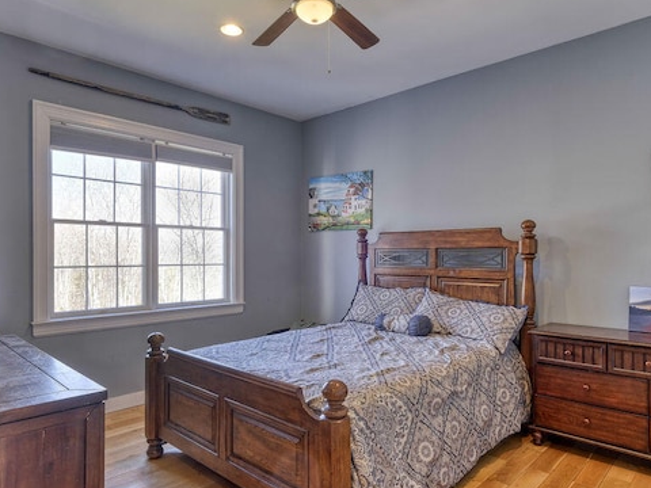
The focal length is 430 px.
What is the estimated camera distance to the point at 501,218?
11.5 ft

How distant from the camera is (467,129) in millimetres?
3719

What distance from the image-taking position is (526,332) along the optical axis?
3.02 m

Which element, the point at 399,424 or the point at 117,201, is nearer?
the point at 399,424

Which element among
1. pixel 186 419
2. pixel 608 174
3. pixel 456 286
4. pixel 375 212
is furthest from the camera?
pixel 375 212

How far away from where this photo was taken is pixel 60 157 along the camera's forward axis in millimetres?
3373

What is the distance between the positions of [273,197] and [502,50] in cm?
264

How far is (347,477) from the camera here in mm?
1687

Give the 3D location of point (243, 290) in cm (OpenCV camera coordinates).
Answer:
(-86, 50, 448)

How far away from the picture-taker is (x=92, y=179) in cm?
354

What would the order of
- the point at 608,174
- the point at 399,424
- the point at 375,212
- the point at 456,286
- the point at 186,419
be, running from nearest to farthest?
the point at 399,424, the point at 186,419, the point at 608,174, the point at 456,286, the point at 375,212

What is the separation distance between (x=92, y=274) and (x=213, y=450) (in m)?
1.97

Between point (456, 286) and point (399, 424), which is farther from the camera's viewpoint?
point (456, 286)

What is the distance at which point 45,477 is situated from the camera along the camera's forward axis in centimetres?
131

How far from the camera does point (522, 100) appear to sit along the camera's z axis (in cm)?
341

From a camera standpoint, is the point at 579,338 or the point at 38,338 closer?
the point at 579,338

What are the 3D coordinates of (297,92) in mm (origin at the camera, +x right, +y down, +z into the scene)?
(-265, -1457, 4193)

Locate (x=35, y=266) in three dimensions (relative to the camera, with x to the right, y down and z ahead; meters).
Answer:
(-2.13, 0.17, 3.18)

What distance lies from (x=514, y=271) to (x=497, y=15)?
179cm

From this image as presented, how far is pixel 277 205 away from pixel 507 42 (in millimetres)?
2736

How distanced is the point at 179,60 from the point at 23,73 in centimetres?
109

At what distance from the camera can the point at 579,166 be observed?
3.11 meters

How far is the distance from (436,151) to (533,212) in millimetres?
1045
